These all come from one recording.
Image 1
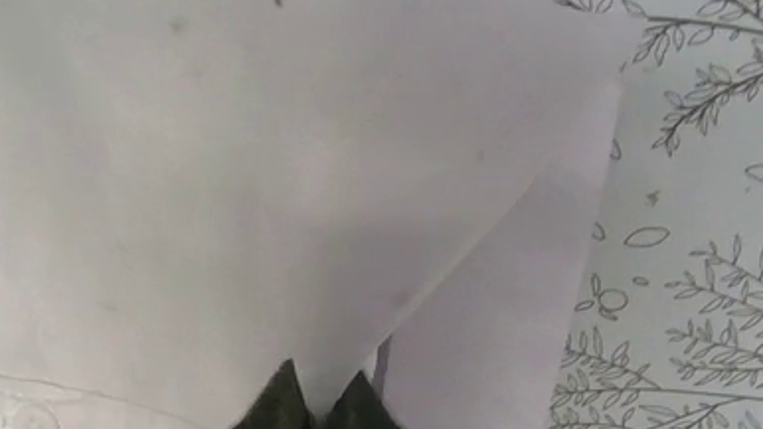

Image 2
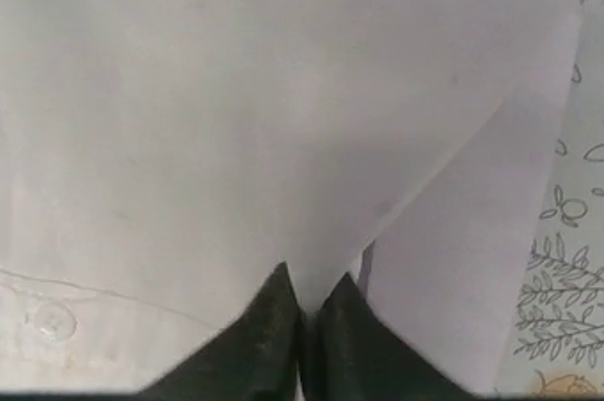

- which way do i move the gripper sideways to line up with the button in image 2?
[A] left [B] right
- A
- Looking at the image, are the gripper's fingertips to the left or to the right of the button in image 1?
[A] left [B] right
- B
